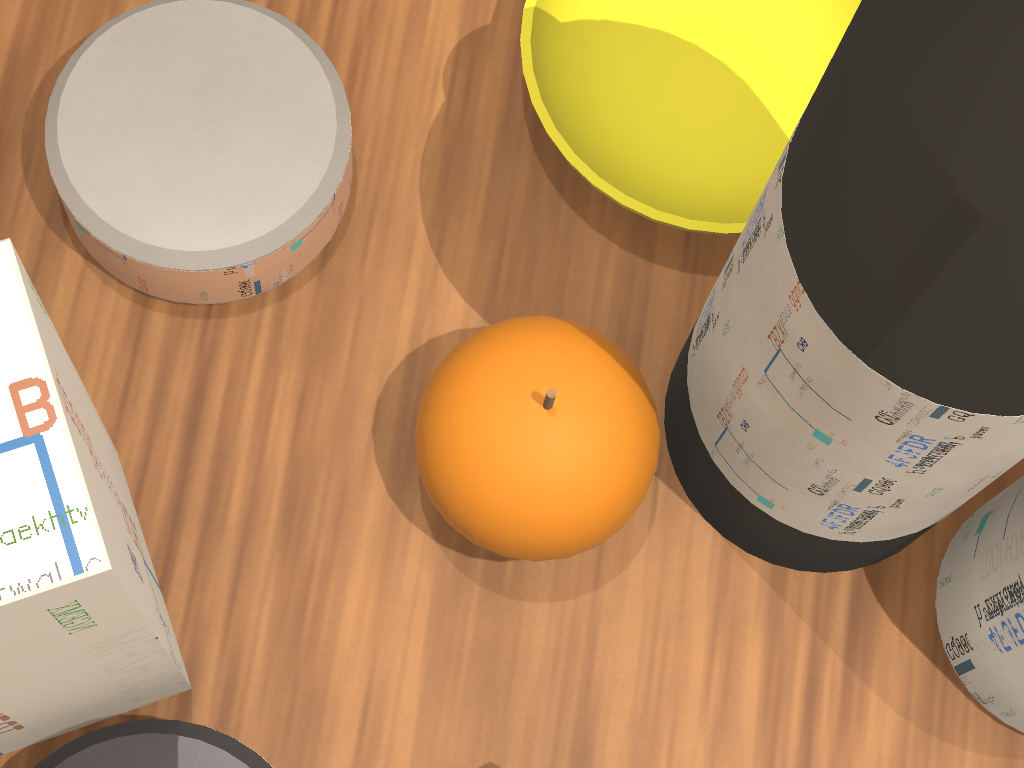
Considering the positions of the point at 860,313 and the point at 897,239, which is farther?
the point at 860,313

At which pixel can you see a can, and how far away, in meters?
(201, 148), 0.495 meters

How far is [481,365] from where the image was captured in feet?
1.511

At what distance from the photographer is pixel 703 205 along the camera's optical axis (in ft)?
1.737

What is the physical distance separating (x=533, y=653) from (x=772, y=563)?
0.239 feet

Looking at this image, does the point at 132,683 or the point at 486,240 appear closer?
the point at 132,683

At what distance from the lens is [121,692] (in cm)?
45.2

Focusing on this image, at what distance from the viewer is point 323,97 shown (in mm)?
502

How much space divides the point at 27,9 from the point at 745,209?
0.225 m

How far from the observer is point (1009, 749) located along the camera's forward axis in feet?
1.629

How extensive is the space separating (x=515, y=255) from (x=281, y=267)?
0.232 feet

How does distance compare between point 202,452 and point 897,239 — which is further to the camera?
point 202,452

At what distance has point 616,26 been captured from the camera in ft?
1.806

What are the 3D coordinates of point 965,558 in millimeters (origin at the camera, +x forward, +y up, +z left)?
(482, -47, -122)

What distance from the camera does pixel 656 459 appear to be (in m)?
0.475

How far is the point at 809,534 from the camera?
47.0 centimetres

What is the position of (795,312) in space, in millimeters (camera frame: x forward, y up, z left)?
(375, 15, -59)

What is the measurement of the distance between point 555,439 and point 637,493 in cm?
3.1
